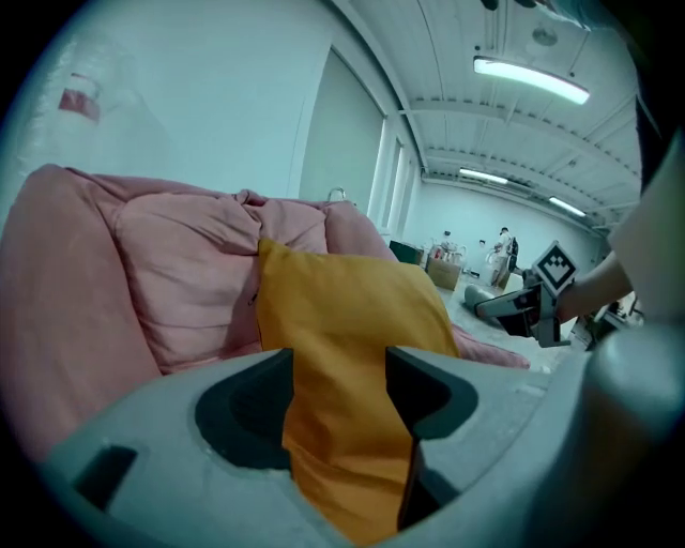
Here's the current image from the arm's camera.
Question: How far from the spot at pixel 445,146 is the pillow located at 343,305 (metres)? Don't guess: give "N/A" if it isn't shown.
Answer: 4.54m.

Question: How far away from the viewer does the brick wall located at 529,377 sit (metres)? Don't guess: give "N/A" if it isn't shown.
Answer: N/A

